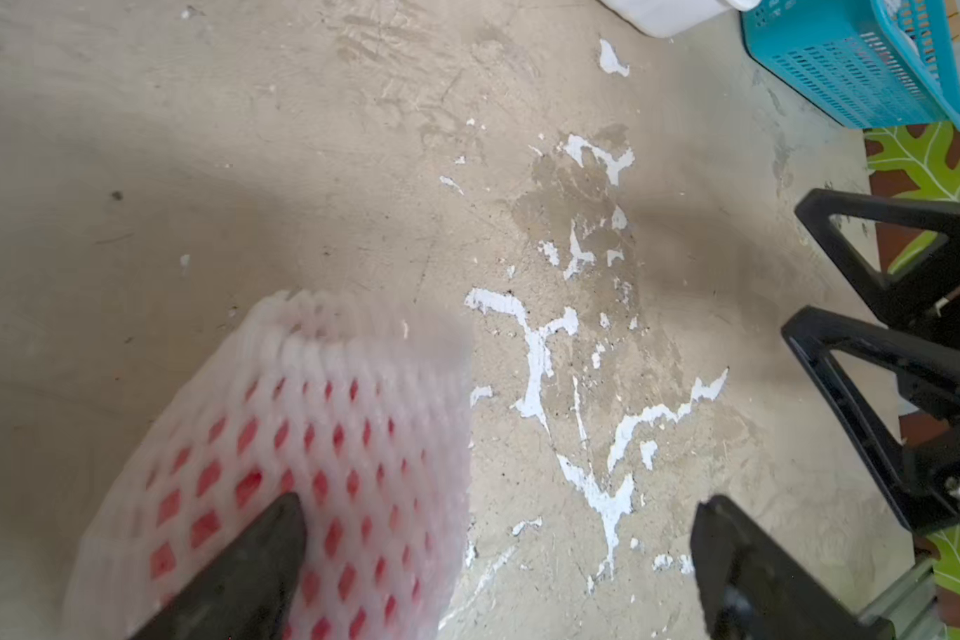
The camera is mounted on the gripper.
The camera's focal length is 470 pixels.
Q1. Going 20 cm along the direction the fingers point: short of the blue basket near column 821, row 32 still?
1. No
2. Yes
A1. 2

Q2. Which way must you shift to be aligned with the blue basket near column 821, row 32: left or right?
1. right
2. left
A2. 1

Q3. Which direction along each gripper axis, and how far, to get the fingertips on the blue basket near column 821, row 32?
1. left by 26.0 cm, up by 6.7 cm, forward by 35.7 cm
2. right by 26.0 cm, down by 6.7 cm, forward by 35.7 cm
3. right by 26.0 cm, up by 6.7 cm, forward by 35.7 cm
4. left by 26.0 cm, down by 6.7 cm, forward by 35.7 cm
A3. 3

